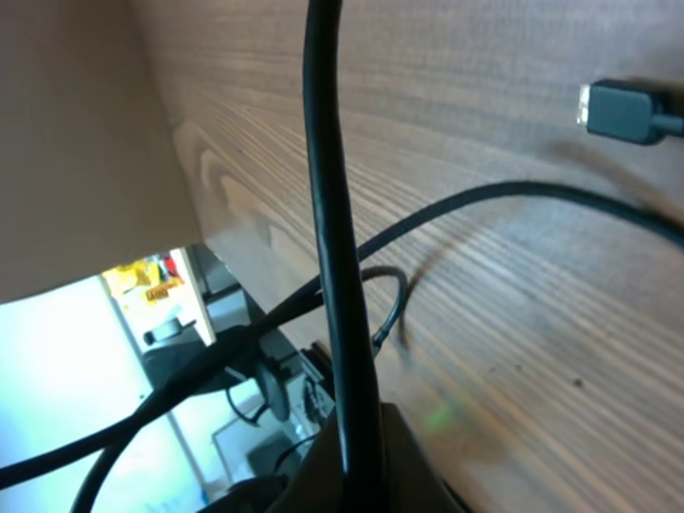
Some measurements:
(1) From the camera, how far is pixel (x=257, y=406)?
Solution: Approx. 3.158 meters.
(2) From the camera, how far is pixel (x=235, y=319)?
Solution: Approx. 2.770 meters.
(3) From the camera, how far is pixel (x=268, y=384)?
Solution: Approx. 2.570 meters.
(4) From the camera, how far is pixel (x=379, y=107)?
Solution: Approx. 0.237 meters.
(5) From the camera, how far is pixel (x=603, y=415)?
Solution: Approx. 0.184 meters.
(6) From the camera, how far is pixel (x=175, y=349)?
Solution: Approx. 2.355 meters.
